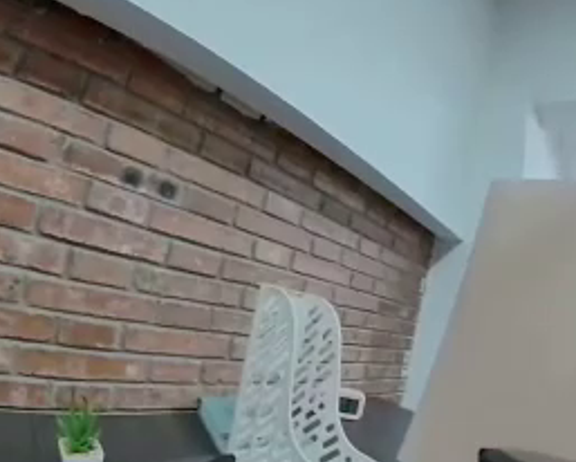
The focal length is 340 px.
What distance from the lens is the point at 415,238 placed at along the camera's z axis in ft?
4.107

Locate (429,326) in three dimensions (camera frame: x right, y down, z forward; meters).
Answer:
(0.569, 0.383, 1.249)

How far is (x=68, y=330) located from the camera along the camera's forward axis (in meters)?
0.555

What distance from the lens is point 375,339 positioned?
1.097 meters

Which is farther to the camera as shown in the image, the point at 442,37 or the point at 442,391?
the point at 442,37

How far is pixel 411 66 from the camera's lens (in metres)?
0.982

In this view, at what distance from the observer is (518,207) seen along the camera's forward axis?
0.865 ft

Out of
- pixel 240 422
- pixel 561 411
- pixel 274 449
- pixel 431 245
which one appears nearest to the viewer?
pixel 561 411

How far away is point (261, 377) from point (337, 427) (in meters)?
0.119

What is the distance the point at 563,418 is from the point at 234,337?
689mm

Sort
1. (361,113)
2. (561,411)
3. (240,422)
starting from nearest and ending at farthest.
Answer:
(561,411) < (240,422) < (361,113)

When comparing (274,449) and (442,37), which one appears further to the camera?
(442,37)

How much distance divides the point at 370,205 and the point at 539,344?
884mm

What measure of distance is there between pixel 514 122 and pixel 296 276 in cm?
114.7

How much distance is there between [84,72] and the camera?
57.6cm

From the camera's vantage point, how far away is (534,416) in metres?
0.185

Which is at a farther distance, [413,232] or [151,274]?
[413,232]

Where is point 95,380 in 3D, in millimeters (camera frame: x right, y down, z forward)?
(-369, 259, 572)

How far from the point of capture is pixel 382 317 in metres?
1.122

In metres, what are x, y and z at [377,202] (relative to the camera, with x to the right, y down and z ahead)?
(0.291, -0.098, 1.092)

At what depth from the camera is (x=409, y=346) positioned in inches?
49.02

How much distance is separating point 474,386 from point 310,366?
9.40 inches

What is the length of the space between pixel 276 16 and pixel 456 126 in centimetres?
82.7
